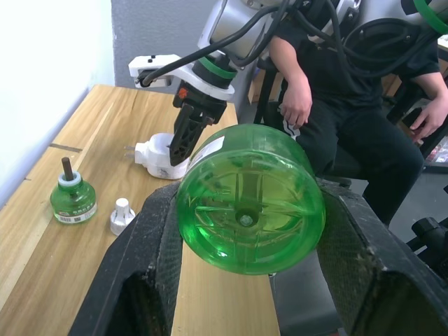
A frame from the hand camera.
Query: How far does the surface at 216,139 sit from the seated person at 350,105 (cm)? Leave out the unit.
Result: 99.3
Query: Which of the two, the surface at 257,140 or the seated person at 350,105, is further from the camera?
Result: seated person at 350,105
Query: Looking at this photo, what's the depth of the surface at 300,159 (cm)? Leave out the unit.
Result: 8.6
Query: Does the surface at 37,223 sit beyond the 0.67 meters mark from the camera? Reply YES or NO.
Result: NO
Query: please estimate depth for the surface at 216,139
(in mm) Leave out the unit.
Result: 95
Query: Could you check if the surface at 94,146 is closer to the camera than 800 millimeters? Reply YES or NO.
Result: YES
